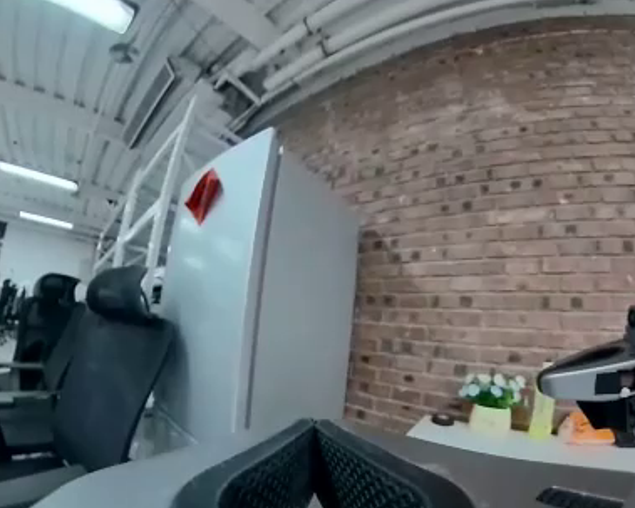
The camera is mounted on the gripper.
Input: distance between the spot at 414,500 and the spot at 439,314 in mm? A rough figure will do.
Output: 891 millimeters
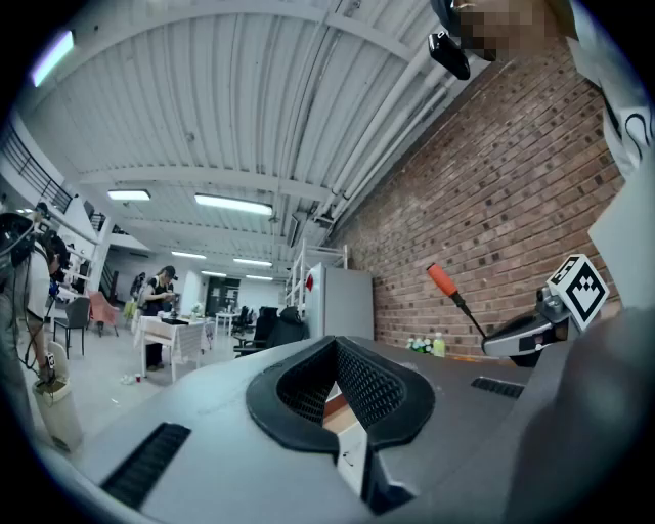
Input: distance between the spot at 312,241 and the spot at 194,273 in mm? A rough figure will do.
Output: 3967 millimeters
